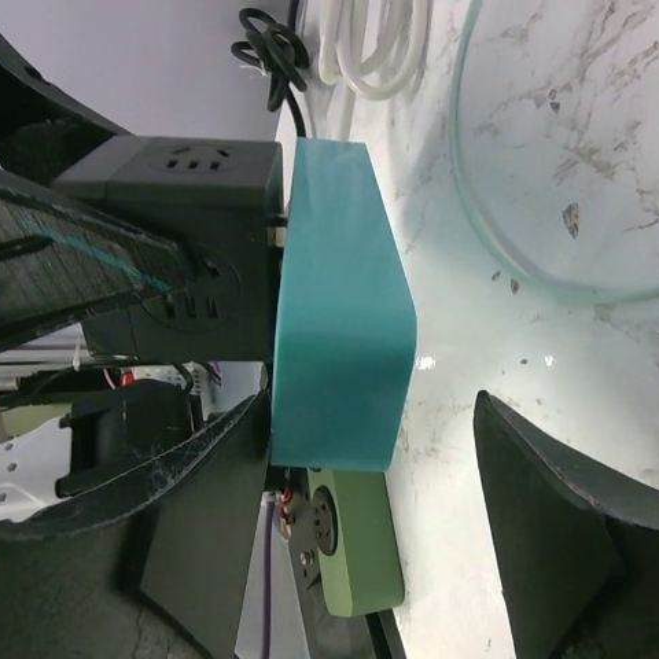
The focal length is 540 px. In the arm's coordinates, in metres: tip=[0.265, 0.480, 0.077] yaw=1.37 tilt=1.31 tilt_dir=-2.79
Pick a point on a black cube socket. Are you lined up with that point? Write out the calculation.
Black cube socket: pixel (206, 192)
Where the gripper would land if lowered vertically: (548, 400)
Error right in the picture ≈ -0.011 m
Error up in the picture ≈ 0.057 m
Picture right, in the arm's axes = (cos(yaw), sin(yaw)) = (cos(1.37), sin(1.37)) = (0.199, 0.980)
Picture up, in the arm's axes = (-sin(yaw), cos(yaw)) = (-0.980, 0.199)
Move = error right * picture right + error up * picture up = -0.011 * (0.199, 0.980) + 0.057 * (-0.980, 0.199) = (-0.058, 0.001) m
Goal = tip + move = (0.265, 0.480) + (-0.058, 0.001) = (0.207, 0.481) m
Distance to move = sqrt((-0.058)^2 + 0.001^2) = 0.058 m
Lined up (within 0.02 m)? 0.058 >= 0.02, so no
